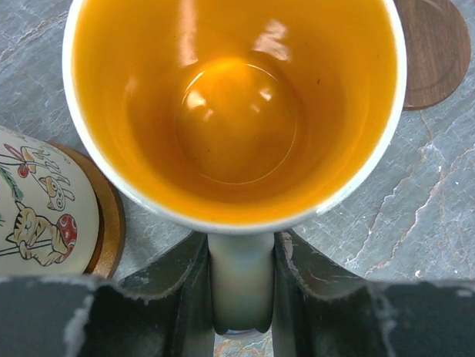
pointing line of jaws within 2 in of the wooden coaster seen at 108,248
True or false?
false
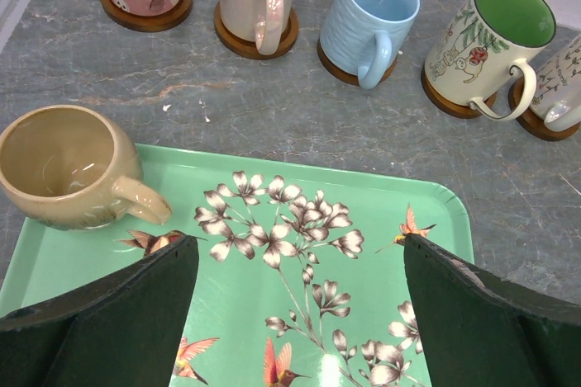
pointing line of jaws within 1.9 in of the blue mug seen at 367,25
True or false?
false
